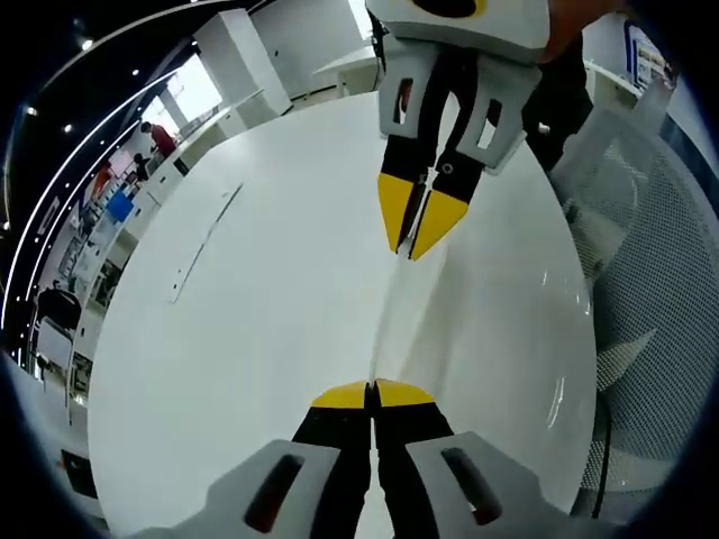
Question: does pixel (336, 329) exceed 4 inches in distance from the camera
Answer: Yep.

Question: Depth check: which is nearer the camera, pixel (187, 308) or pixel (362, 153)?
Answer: pixel (187, 308)

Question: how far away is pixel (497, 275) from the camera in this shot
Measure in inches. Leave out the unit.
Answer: 7.9

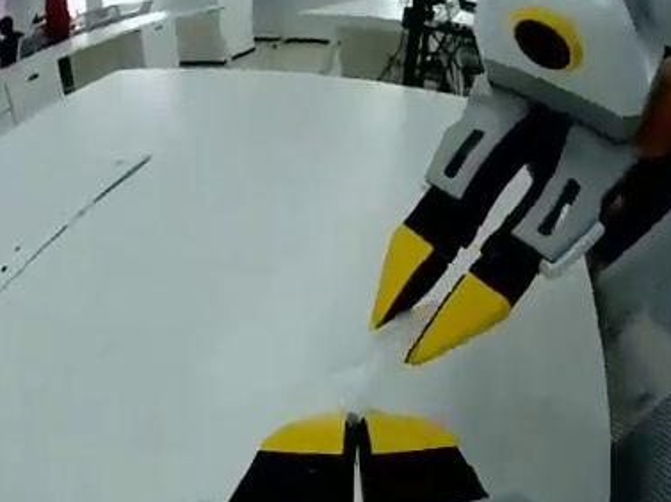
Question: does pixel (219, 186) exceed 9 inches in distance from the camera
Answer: Yep.

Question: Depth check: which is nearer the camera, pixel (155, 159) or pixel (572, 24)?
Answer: pixel (572, 24)

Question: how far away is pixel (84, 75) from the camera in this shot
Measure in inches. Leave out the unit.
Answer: 96.9

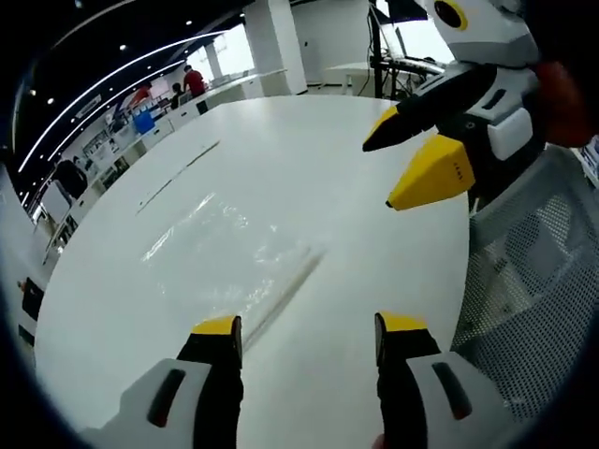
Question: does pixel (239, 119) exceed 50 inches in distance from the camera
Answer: Nope.

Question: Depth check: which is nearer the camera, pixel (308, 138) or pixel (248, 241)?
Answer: pixel (248, 241)

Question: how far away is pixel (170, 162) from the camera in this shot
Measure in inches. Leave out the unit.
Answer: 19.2

